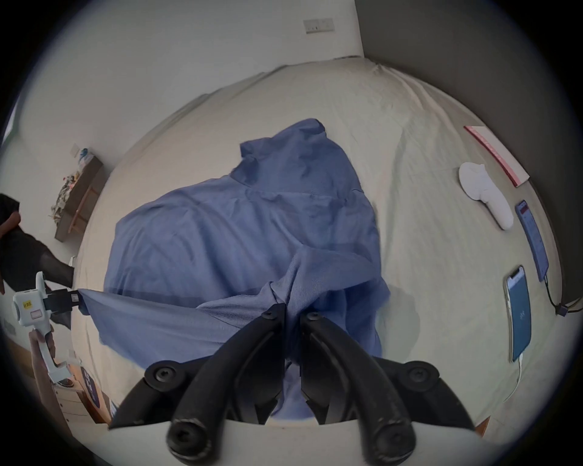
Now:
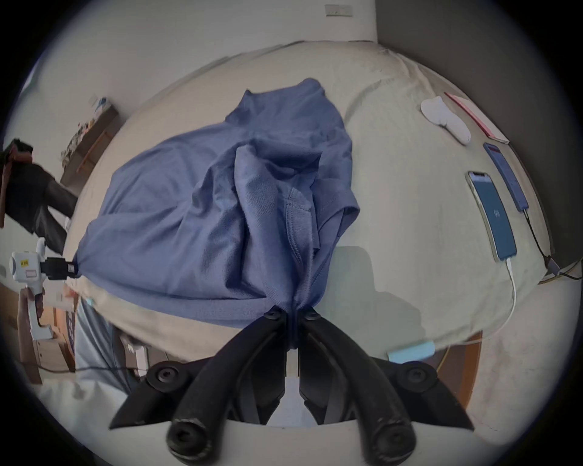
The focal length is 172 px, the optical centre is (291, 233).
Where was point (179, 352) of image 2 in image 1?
out of view
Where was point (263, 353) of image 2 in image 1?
on the gripper
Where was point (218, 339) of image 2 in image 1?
out of view
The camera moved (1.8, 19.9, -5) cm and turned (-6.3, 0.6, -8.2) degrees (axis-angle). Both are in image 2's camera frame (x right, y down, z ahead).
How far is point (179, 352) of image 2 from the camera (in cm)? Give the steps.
In image 1: out of view, so can't triangulate
Depth ≈ 14.0 cm
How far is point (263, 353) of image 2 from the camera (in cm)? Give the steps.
In image 1: it moves with the camera, so can't triangulate
Depth ≈ 6.4 cm
